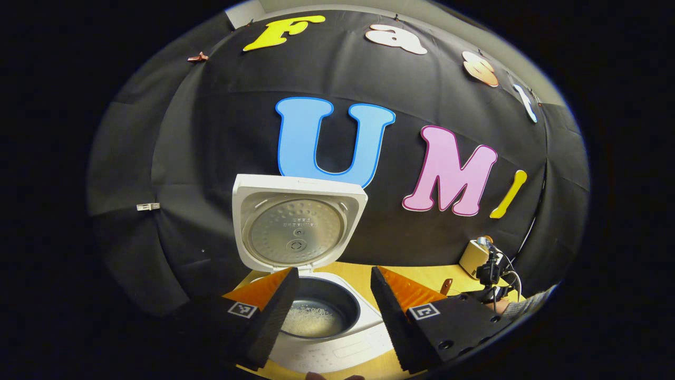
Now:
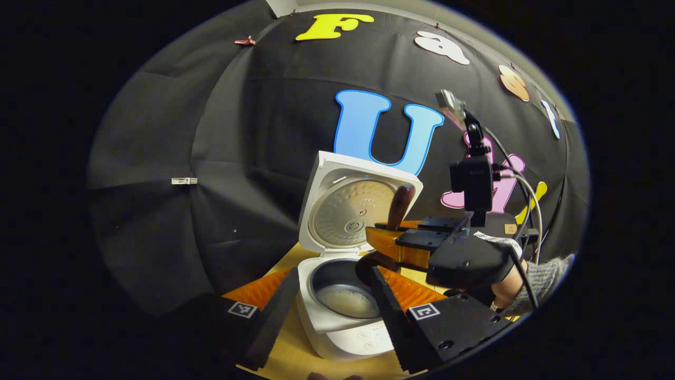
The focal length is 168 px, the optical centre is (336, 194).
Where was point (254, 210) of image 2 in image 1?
[216, 229]
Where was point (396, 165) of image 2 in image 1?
[344, 174]
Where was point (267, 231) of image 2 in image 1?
[232, 250]
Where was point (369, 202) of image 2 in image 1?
[305, 222]
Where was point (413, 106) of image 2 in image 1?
[359, 106]
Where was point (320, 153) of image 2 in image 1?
[238, 177]
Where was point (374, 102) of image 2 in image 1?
[315, 107]
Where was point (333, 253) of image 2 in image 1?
hidden
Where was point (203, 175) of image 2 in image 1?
[165, 199]
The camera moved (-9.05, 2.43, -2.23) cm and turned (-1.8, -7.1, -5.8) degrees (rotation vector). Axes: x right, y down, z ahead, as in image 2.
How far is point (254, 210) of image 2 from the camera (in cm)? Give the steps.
Match in image 1: (216, 229)
Lens distortion: too large to triangulate
Estimated depth ≈ 61.4 cm
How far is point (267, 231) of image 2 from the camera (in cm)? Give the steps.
Match in image 1: (232, 250)
Lens distortion: too large to triangulate
Estimated depth ≈ 66.1 cm
